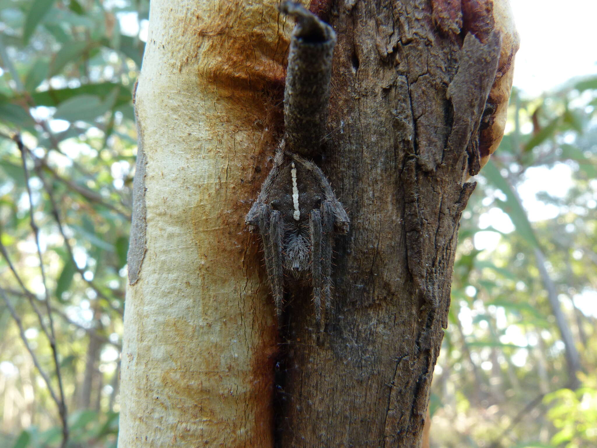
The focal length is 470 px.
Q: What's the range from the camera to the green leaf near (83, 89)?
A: approximately 38.9 centimeters
